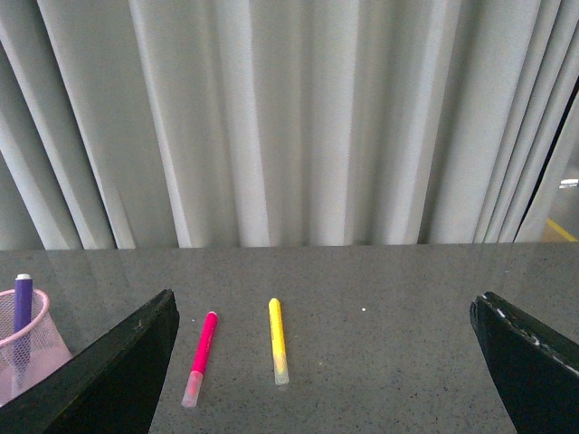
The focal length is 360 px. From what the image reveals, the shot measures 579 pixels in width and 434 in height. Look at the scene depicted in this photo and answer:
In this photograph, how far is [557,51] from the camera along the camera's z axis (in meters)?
0.476

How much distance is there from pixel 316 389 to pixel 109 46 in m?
0.543

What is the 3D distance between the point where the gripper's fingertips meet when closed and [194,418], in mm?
344

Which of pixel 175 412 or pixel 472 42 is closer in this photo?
pixel 175 412

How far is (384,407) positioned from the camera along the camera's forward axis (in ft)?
1.243

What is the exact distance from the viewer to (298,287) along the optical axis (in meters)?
0.561

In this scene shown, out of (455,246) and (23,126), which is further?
(455,246)

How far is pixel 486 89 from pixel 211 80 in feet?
1.356

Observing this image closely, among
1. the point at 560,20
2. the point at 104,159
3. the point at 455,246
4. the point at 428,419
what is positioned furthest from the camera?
the point at 455,246

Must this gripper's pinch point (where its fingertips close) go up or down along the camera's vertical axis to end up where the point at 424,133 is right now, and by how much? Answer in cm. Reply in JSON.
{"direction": "up", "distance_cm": 15.6}

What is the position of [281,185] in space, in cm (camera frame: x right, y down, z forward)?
(-1.4, -6.3, 64.2)

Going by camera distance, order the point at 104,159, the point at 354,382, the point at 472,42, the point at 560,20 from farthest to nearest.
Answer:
the point at 104,159, the point at 472,42, the point at 560,20, the point at 354,382

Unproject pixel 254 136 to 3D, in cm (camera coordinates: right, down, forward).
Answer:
(-5.4, -13.1, 55.7)

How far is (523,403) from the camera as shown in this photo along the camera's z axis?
8.0 cm

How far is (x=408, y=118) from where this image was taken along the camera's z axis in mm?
553

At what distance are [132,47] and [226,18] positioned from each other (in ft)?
0.492

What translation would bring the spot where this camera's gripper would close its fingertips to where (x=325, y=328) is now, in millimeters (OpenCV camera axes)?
(39, 121, 380)

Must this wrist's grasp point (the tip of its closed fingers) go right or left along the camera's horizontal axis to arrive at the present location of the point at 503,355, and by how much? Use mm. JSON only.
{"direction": "right", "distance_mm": 43}

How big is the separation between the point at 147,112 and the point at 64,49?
0.132 metres

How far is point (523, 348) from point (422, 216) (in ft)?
1.968

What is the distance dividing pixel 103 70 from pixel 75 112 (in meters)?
0.075

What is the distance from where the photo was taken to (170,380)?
1.358ft

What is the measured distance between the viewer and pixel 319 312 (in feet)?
1.665

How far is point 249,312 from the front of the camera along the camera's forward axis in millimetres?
511

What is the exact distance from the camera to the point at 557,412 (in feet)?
0.234

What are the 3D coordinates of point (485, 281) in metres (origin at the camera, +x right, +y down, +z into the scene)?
(0.306, 0.094, 0.560)

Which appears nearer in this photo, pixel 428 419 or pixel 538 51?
pixel 428 419
